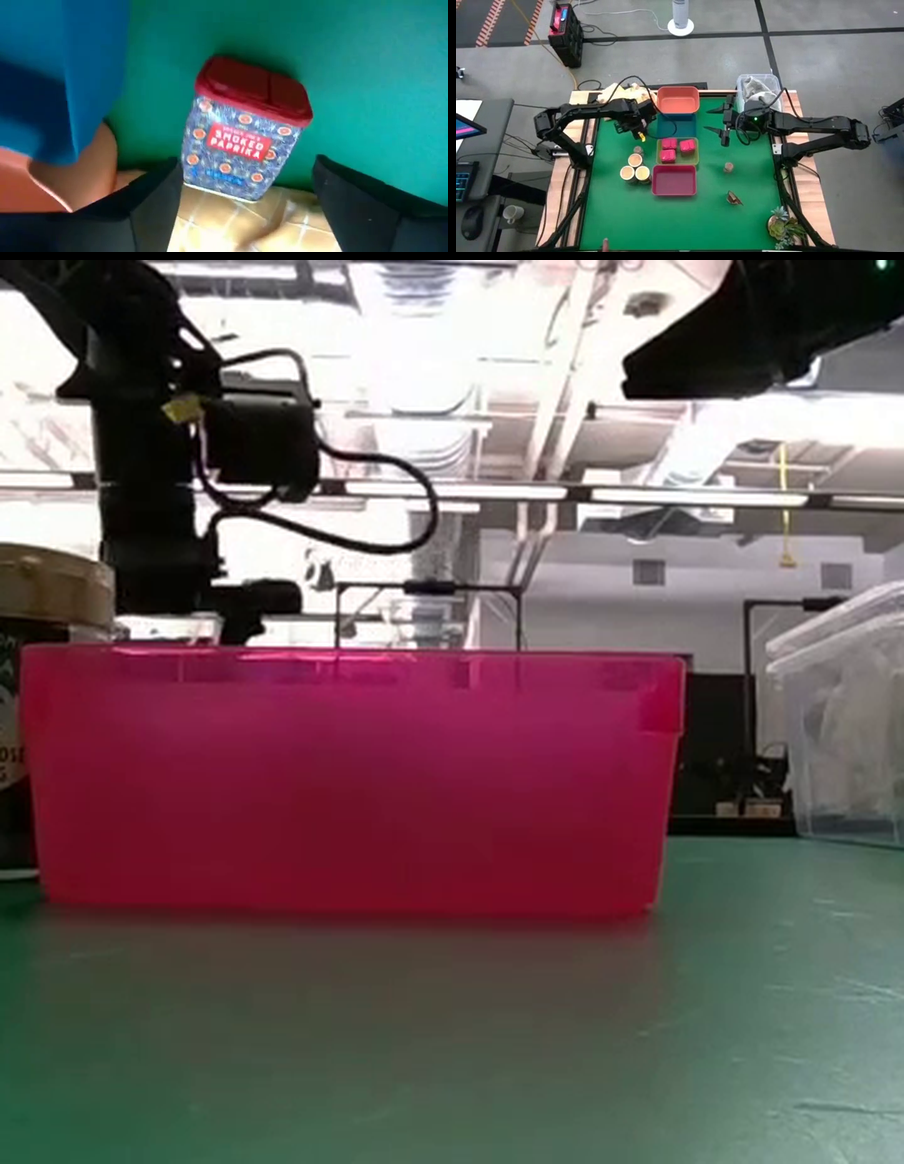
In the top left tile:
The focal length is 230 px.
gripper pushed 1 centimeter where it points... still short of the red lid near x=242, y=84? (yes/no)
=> Yes
